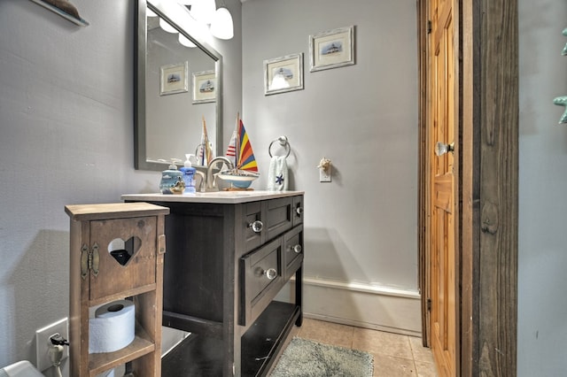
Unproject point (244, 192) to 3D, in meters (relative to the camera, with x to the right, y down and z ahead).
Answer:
(-0.19, 0.02, 1.22)

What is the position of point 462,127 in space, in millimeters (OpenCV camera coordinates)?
(468, -158, 633)

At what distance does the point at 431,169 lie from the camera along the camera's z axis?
1294mm

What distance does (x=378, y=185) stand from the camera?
1.62m

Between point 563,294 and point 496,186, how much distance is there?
278mm

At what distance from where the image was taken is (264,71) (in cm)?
190

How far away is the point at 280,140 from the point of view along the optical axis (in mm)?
1834

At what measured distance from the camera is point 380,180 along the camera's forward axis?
1.62 metres

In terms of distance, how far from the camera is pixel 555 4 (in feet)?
1.73

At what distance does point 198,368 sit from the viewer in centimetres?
105

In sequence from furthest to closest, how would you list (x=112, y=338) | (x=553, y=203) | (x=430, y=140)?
(x=430, y=140) → (x=112, y=338) → (x=553, y=203)

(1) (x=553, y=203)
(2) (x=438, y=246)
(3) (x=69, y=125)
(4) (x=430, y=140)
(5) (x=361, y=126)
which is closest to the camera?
(1) (x=553, y=203)

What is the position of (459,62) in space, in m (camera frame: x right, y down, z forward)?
(0.46, -0.33, 0.63)

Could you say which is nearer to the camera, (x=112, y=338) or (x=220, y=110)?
(x=112, y=338)

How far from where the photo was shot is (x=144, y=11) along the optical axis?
109cm

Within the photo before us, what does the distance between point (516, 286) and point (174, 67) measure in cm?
158

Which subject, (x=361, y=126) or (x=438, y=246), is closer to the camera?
(x=438, y=246)

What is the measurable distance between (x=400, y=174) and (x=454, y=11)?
1037 millimetres

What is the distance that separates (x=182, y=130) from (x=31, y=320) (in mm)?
969

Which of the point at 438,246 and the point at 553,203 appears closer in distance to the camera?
the point at 553,203

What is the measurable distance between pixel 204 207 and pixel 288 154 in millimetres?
1060

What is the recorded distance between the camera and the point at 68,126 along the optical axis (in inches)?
32.5

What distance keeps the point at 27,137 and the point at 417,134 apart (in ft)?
5.91
